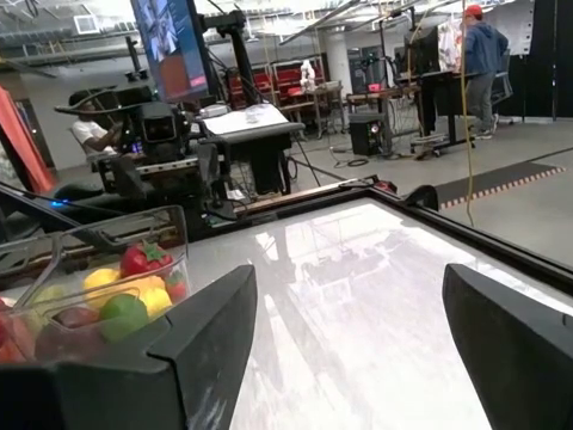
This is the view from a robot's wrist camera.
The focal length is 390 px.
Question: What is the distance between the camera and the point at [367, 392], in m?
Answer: Roughly 0.312 m

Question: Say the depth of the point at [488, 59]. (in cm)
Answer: Roughly 395.8 cm

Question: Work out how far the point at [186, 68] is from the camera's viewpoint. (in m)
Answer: Roughly 1.054 m

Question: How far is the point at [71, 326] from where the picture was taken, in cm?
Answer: Roughly 39.7 cm

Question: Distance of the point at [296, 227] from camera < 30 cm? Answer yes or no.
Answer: No

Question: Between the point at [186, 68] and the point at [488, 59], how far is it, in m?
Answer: Roughly 3.983 m

